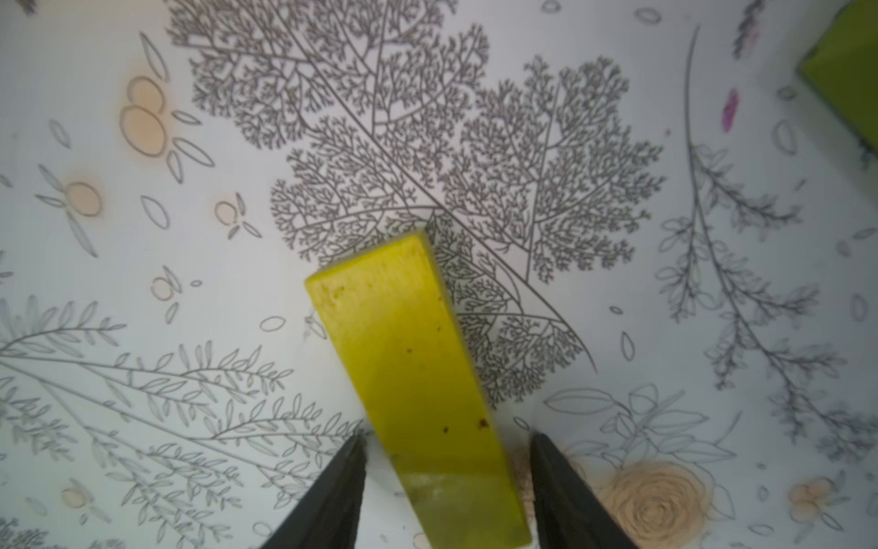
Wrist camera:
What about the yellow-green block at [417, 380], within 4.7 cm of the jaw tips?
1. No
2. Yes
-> 2.
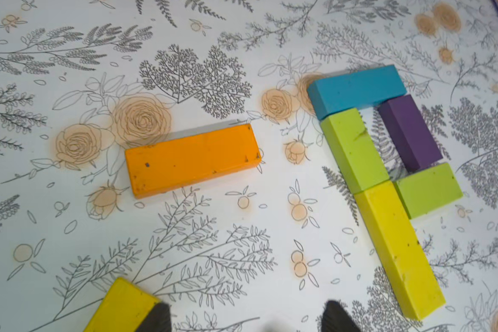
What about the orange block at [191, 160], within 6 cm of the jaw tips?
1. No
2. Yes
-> 1.
